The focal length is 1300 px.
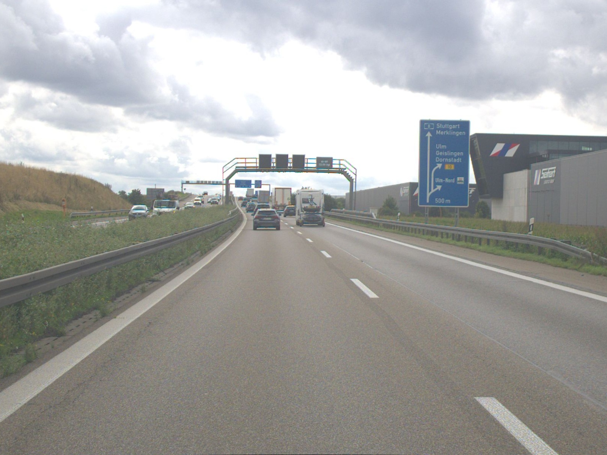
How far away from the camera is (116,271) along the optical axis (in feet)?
71.4

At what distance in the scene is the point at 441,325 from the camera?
56.4 feet

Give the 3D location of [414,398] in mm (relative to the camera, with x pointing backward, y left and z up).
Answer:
(-10517, -897, -1376)

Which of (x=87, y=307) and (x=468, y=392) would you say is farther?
(x=87, y=307)

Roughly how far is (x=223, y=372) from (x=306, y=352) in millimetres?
1775

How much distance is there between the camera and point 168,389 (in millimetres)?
11030

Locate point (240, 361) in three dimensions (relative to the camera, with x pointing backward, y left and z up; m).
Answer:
(-13.07, 0.63, -1.34)

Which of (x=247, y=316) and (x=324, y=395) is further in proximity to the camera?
(x=247, y=316)

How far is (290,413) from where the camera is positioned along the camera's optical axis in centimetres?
973

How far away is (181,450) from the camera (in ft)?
27.1

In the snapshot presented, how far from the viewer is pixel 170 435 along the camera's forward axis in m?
8.88

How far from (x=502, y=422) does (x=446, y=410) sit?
2.18ft

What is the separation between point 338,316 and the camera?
18.6 metres

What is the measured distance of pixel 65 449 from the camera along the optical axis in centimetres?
830

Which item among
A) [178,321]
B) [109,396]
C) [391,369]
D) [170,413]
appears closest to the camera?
[170,413]

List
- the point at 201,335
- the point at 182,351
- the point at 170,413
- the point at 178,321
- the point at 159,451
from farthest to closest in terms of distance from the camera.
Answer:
the point at 178,321 → the point at 201,335 → the point at 182,351 → the point at 170,413 → the point at 159,451

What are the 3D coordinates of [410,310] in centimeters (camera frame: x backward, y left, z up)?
(-1951, -160, -124)

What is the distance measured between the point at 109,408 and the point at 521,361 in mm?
4909

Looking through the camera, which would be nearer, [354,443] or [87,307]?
[354,443]

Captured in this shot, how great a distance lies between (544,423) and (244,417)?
2.18 meters

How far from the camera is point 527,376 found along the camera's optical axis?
1188 cm

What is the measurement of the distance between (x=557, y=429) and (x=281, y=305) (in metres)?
11.5

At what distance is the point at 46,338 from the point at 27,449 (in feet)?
22.4
